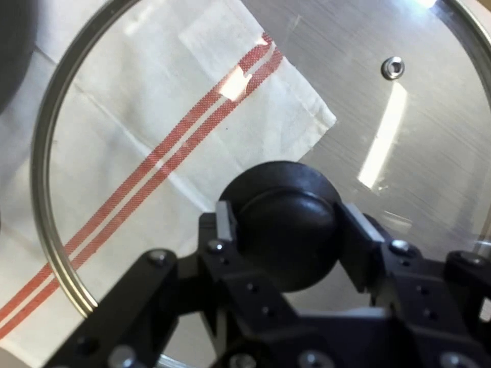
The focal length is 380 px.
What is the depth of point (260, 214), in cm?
14.8
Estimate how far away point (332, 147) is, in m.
0.32
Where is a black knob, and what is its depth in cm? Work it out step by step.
Location: (286, 240)
Edge pixels: (268, 162), (310, 286)
Apparent size = √((310 - 268)² + (286 - 162)²) = 131 px
Actual size ≈ 5.6 cm
Depth = focal length × actual size / apparent size = 380 × 5.6 / 131 = 16.2 cm
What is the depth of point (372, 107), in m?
0.31
